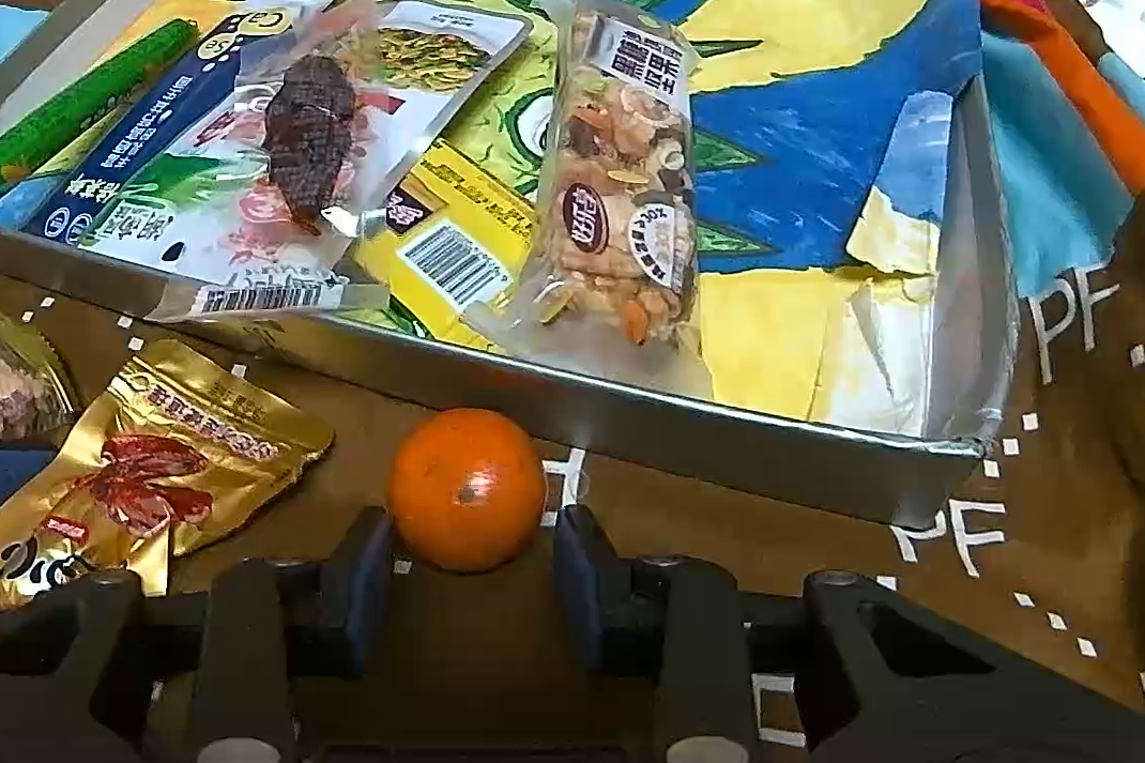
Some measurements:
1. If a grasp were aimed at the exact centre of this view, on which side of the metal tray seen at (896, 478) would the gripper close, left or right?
left
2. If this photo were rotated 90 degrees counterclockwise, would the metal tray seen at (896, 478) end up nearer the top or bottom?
top
